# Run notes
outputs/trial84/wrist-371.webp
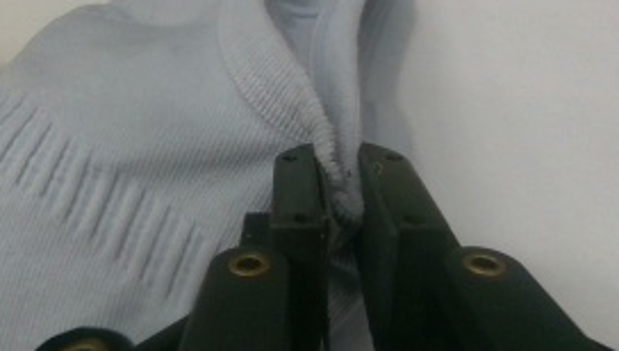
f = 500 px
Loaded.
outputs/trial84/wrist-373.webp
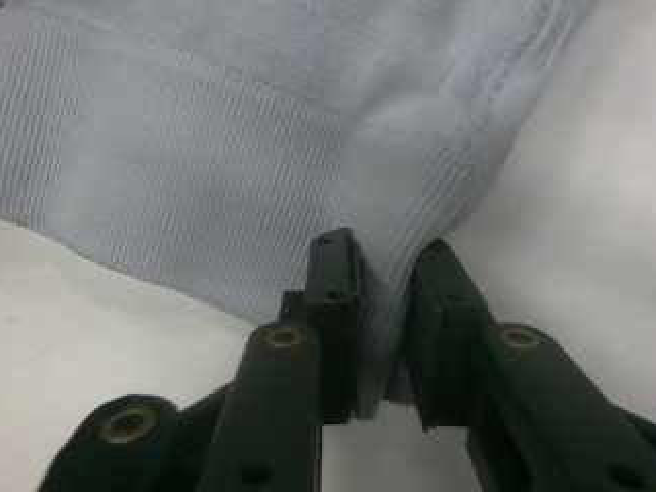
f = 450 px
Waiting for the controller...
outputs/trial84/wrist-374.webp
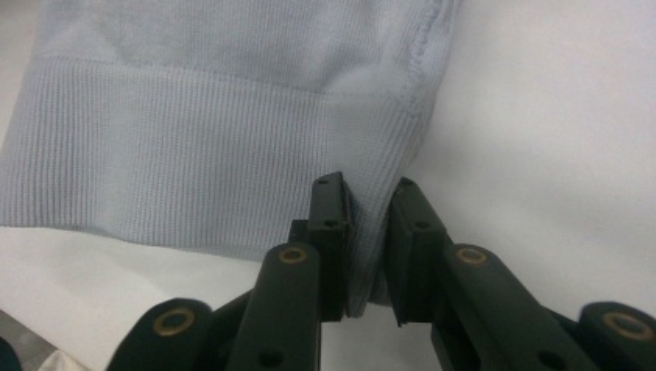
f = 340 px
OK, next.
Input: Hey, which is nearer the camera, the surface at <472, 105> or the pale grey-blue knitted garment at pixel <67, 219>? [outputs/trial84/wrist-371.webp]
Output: In the depth comparison of the surface at <472, 105> and the pale grey-blue knitted garment at pixel <67, 219>, the closer one is the pale grey-blue knitted garment at pixel <67, 219>.
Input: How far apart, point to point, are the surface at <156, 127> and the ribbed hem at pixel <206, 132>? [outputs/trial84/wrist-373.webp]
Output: The surface at <156, 127> and the ribbed hem at pixel <206, 132> sit about 0.014 m from each other.
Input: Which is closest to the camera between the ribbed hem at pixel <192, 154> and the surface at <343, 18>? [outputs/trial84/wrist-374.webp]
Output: The nearer to the camera, of the ribbed hem at pixel <192, 154> and the surface at <343, 18>, is the ribbed hem at pixel <192, 154>.
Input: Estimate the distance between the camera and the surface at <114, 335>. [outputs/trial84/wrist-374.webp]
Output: Relative to the camera, the surface at <114, 335> sits at a depth of 0.129 m.
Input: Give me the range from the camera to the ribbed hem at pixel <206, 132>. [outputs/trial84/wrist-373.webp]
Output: Looking through the camera, the ribbed hem at pixel <206, 132> is about 0.116 m away.
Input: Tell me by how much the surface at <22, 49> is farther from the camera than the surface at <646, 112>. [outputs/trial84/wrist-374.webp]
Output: Relative to the surface at <646, 112>, the surface at <22, 49> is further back by 0.049 m.
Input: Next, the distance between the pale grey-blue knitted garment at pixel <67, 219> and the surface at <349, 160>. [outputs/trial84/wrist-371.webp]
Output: The distance from the pale grey-blue knitted garment at pixel <67, 219> to the surface at <349, 160> is 0.075 m.
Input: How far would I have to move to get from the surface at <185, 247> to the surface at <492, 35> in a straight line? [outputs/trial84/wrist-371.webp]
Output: Between the surface at <185, 247> and the surface at <492, 35>, the distance is 0.187 m.
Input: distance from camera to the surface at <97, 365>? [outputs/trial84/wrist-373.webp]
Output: Relative to the camera, the surface at <97, 365> sits at a depth of 0.128 m.
